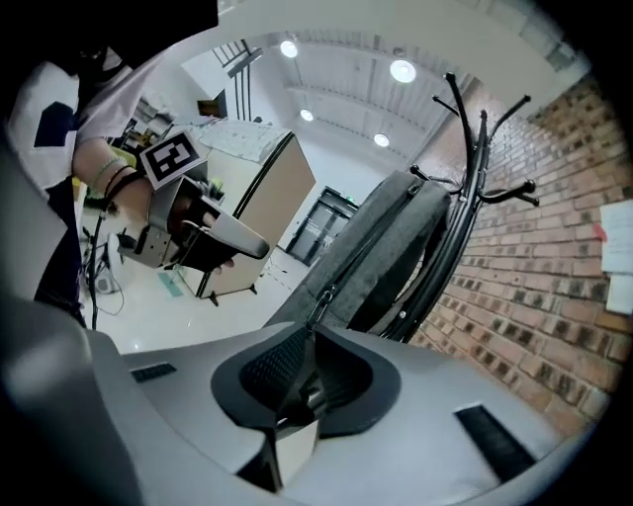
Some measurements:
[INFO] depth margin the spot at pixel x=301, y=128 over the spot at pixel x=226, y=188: 383 cm
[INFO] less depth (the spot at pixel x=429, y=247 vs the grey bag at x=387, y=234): the grey bag at x=387, y=234
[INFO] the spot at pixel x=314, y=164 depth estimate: 498 cm
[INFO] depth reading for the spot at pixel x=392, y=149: 429 cm
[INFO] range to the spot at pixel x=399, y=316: 22 cm
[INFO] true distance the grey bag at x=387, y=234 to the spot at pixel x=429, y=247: 11 cm
